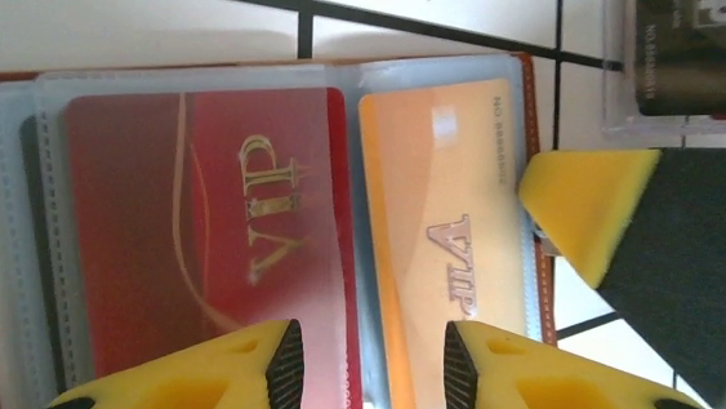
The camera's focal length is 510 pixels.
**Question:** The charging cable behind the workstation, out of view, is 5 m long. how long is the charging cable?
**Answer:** The charging cable is 5 m long.

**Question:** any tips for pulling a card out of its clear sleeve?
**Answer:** grip the edge, slide gently, don't bend it

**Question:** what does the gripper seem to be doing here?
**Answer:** handling cards in a card holder

**Question:** Which way is the red credit card seen at x=203, y=258 from the hand, and how far along each of the hand's axes? Roughly is fine. Say it as you would aloud.
**Answer:** Left: three centimetres; up: one centimetre; forward: one centimetre.

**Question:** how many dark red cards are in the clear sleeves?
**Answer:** just one

